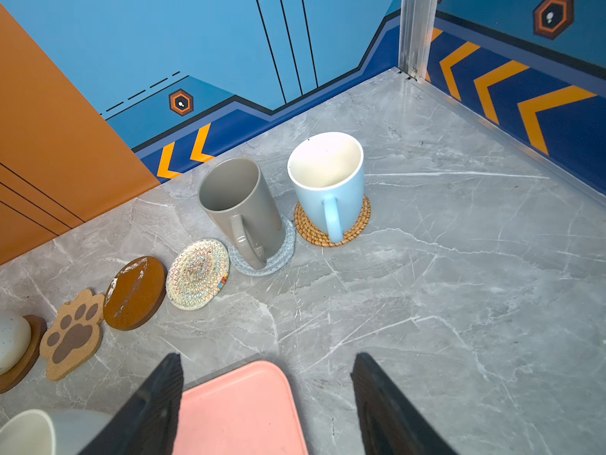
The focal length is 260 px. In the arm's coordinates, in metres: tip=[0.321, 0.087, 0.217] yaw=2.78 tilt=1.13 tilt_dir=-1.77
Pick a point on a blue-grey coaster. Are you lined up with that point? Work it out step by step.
Blue-grey coaster: at (281, 258)
Where the gripper would land if it went straight down: (338, 399)
Offset right in the image ≈ -0.052 m
Offset up in the image ≈ 0.155 m
Image right, in the arm's axes = (cos(yaw), sin(yaw)) = (cos(2.78), sin(2.78)) = (-0.935, 0.354)
Image up, in the arm's axes = (-sin(yaw), cos(yaw)) = (-0.354, -0.935)
Move = offset right × image right + offset up × image up = -0.052 × (-0.935, 0.354) + 0.155 × (-0.354, -0.935) = (-0.006, -0.163) m
Target = tip + move = (0.321, 0.087) + (-0.006, -0.163) = (0.315, -0.076) m
Distance to move = √((-0.006)² + (-0.163)²) = 0.163 m
Lined up (within 0.02 m)? 0.163 ≥ 0.02, so no
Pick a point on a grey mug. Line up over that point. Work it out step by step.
Grey mug: at (240, 212)
Where the gripper would land if it went straight down: (338, 399)
Offset right in the image ≈ -0.066 m
Offset up in the image ≈ 0.157 m
Image right, in the arm's axes = (cos(yaw), sin(yaw)) = (cos(2.78), sin(2.78)) = (-0.935, 0.354)
Image up, in the arm's axes = (-sin(yaw), cos(yaw)) = (-0.354, -0.935)
Move = offset right × image right + offset up × image up = -0.066 × (-0.935, 0.354) + 0.157 × (-0.354, -0.935) = (0.006, -0.170) m
Target = tip + move = (0.321, 0.087) + (0.006, -0.170) = (0.327, -0.083) m
Distance to move = √(0.006² + (-0.170)²) = 0.170 m
Lined up before moving (within 0.02 m)? 0.170 ≥ 0.02, so no
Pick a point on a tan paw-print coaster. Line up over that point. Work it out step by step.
Tan paw-print coaster: at (71, 340)
Where the gripper would land if it went straight down: (338, 399)
Offset right in the image ≈ -0.388 m
Offset up in the image ≈ 0.081 m
Image right, in the arm's axes = (cos(yaw), sin(yaw)) = (cos(2.78), sin(2.78)) = (-0.935, 0.354)
Image up, in the arm's axes = (-sin(yaw), cos(yaw)) = (-0.354, -0.935)
Move = offset right × image right + offset up × image up = -0.388 × (-0.935, 0.354) + 0.081 × (-0.354, -0.935) = (0.334, -0.213) m
Target = tip + move = (0.321, 0.087) + (0.334, -0.213) = (0.655, -0.126) m
Distance to move = √(0.334² + (-0.213)²) = 0.396 m
Lined up before moving (within 0.02 m)? 0.396 ≥ 0.02, so no
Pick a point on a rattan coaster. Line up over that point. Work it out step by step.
Rattan coaster: at (200, 267)
Where the gripper would land if it went straight down: (338, 399)
Offset right in the image ≈ -0.179 m
Offset up in the image ≈ 0.161 m
Image right, in the arm's axes = (cos(yaw), sin(yaw)) = (cos(2.78), sin(2.78)) = (-0.935, 0.354)
Image up, in the arm's axes = (-sin(yaw), cos(yaw)) = (-0.354, -0.935)
Move = offset right × image right + offset up × image up = -0.179 × (-0.935, 0.354) + 0.161 × (-0.354, -0.935) = (0.110, -0.214) m
Target = tip + move = (0.321, 0.087) + (0.110, -0.214) = (0.431, -0.127) m
Distance to move = √(0.110² + (-0.214)²) = 0.241 m
Lined up before moving (within 0.02 m)? 0.241 ≥ 0.02, so no
